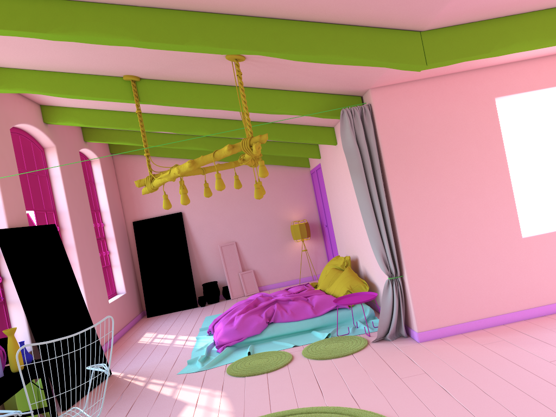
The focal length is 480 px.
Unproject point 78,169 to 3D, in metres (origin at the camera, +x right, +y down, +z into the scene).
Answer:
(-3.61, -0.80, 8.71)

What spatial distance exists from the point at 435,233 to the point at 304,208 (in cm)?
610

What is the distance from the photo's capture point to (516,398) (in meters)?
3.71

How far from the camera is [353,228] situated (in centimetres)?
786

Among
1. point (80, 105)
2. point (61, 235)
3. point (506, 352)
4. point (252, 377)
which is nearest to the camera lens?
point (506, 352)

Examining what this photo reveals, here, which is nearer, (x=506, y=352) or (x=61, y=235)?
(x=506, y=352)

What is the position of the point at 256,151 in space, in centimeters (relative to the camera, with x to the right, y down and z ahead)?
(-20, -59, 456)

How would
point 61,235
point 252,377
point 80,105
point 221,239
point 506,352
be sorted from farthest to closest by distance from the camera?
point 221,239 > point 61,235 > point 80,105 > point 252,377 > point 506,352

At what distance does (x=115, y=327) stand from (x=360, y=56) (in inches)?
287

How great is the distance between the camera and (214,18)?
12.0 ft

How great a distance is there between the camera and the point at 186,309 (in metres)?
10.9

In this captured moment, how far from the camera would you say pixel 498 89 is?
5536 mm

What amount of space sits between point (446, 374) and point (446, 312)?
119cm

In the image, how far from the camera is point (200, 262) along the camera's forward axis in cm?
1131

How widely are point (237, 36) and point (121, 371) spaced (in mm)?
5063

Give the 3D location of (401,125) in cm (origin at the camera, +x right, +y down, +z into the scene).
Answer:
(140, -100, 547)

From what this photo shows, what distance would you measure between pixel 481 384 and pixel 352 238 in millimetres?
4178

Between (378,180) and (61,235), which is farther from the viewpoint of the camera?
(61,235)

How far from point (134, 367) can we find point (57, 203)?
118 inches

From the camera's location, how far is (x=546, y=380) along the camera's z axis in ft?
12.8

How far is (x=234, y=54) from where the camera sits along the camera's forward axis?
3777 millimetres

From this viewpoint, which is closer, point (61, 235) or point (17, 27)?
point (17, 27)

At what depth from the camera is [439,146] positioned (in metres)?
5.49
